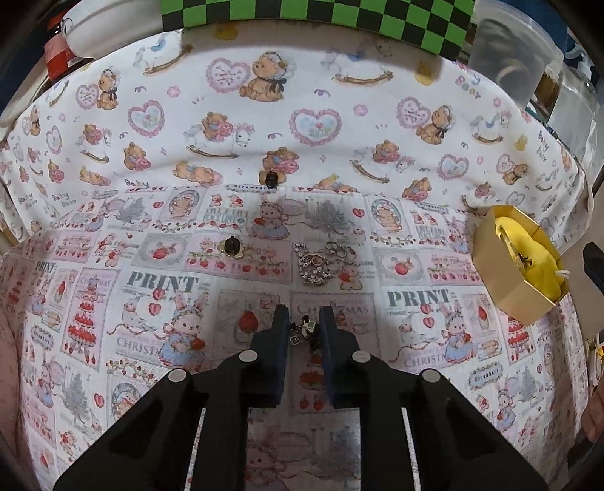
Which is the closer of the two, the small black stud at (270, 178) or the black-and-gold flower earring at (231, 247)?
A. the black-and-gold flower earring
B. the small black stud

A

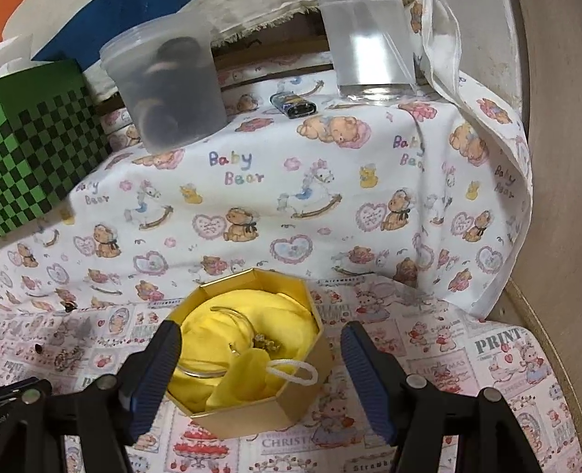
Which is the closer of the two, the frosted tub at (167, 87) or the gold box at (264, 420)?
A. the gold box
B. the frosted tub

A

